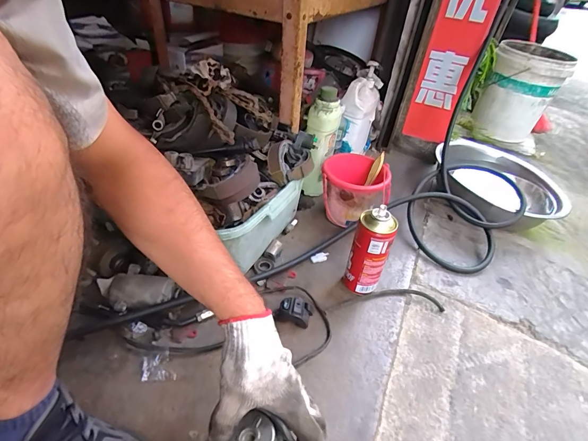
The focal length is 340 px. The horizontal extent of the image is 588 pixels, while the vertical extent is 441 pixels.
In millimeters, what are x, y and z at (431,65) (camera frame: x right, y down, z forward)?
(394, -445, 981)

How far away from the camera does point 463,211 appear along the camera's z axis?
2.722ft

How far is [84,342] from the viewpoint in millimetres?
535

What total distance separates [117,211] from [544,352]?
75.9cm

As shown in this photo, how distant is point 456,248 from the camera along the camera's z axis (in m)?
0.820

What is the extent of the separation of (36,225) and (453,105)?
1096mm

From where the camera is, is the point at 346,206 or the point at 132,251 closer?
the point at 132,251

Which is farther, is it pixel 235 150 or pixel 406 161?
pixel 406 161

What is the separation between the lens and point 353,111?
2.989 ft

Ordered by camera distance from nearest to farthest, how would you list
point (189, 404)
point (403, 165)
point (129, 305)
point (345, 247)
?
point (189, 404), point (129, 305), point (345, 247), point (403, 165)

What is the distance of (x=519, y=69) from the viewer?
1471 mm

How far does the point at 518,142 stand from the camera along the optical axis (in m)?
1.719

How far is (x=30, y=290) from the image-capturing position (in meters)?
0.207

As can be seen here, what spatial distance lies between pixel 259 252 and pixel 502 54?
1.460m

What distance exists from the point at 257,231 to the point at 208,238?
24.2 centimetres

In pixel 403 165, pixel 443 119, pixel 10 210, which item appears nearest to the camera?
pixel 10 210

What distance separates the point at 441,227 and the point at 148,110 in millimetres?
718

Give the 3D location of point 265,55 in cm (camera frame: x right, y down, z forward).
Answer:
(-9.5, -55.4, 114.3)

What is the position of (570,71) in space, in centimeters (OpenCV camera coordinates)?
(118.9, -64.2, 146.6)

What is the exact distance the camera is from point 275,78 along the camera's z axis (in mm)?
1114

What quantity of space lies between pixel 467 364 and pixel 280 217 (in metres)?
0.424

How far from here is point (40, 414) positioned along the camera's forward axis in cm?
32.2

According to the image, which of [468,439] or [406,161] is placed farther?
[406,161]
